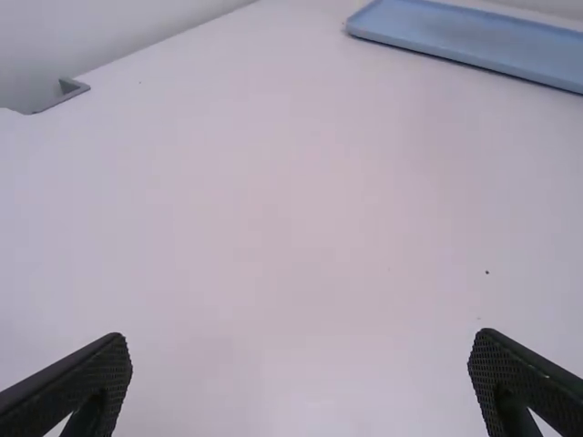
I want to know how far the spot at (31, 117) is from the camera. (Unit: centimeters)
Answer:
Depth: 29.7 cm.
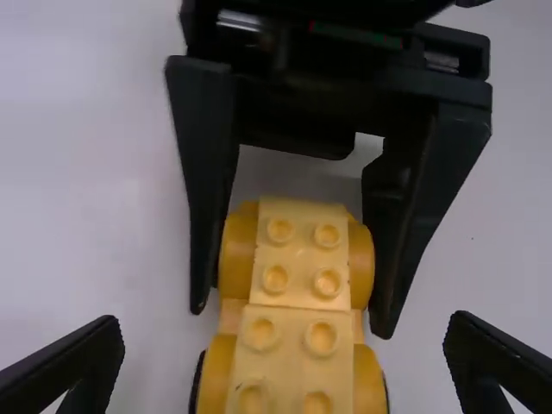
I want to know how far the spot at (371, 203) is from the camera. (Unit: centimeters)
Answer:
Depth: 14.2 cm.
